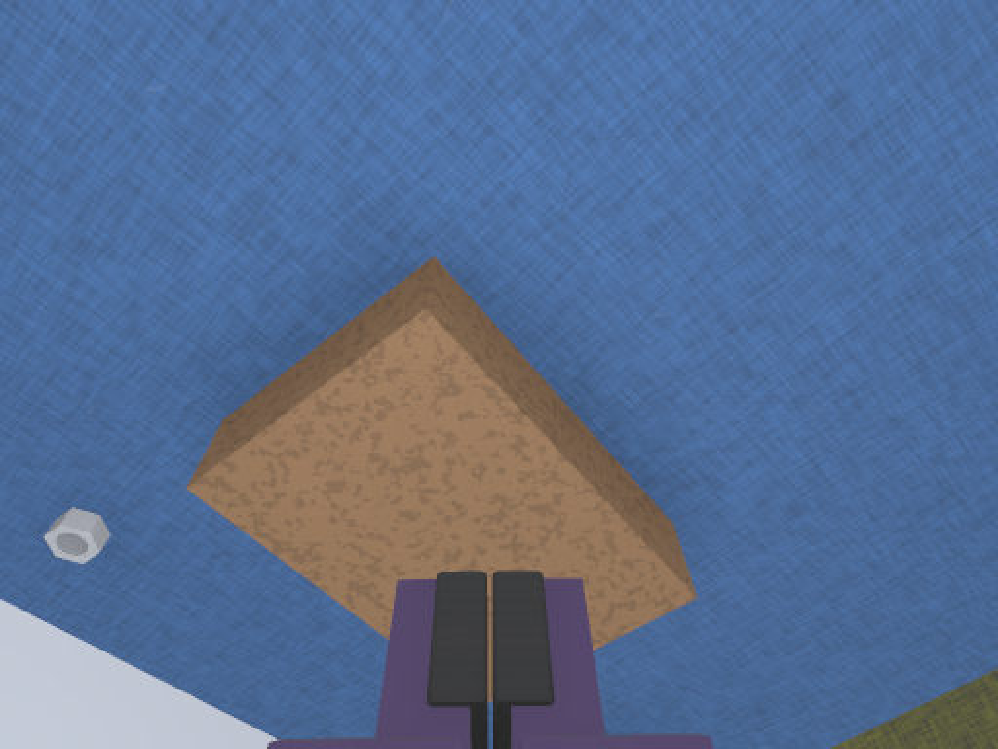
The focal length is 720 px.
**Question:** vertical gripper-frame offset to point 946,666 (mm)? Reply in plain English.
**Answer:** In the wrist camera image, the vertical offset of point 946,666 from the gripper's pointing line is 222 millimeters down.

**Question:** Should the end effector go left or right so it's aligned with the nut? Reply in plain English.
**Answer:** Measured against the claw, the nut lies left.

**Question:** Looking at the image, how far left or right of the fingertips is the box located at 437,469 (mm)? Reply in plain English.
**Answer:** The arm's lateral step to align the jaws with the box is 17 millimeters left.

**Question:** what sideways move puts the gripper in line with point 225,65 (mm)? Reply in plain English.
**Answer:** Measured sideways from the fingers, the position of point 225,65 is 76 millimeters left.

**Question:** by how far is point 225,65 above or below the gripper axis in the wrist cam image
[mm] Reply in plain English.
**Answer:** In the eye-in-hand camera, the up/down gap between the gripper's aim and point 225,65 is 56 millimeters up.

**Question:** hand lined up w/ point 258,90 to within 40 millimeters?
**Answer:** Nope.

